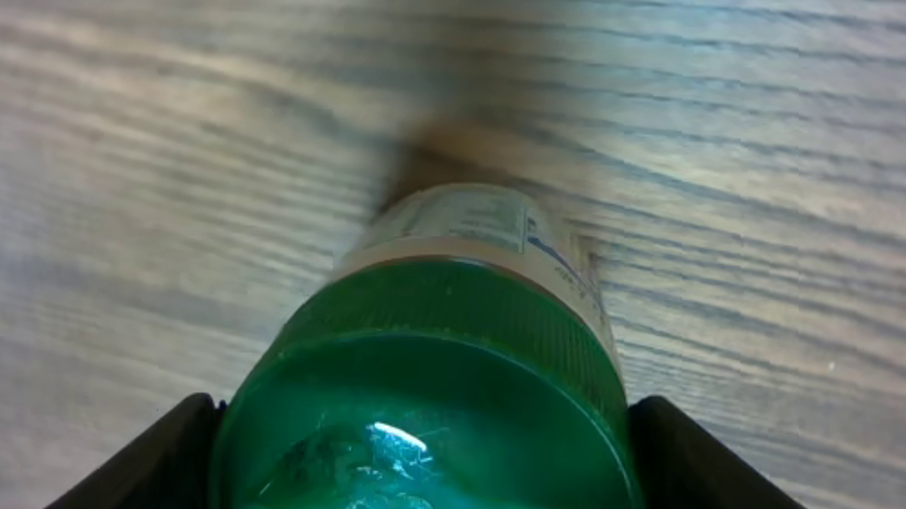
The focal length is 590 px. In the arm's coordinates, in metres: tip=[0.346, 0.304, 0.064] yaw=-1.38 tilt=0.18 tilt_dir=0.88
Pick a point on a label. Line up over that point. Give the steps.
Label: at (468, 224)
Spot straight below the gripper: (442, 428)
Error right in the picture ≈ 0.001 m
Error up in the picture ≈ 0.025 m
Picture right, in the arm's axes = (cos(yaw), sin(yaw)) = (cos(-1.38), sin(-1.38)) = (0.190, -0.982)
Picture up, in the arm's axes = (-sin(yaw), cos(yaw)) = (0.982, 0.190)
Move = error right * picture right + error up * picture up = 0.001 * (0.190, -0.982) + 0.025 * (0.982, 0.190) = (0.025, 0.004) m
New position = tip + move = (0.346, 0.304) + (0.025, 0.004) = (0.371, 0.308) m
Distance to move = sqrt(0.025^2 + 0.004^2) = 0.025 m
Lined up before the move (within 0.02 m)? 0.025 >= 0.02, so no
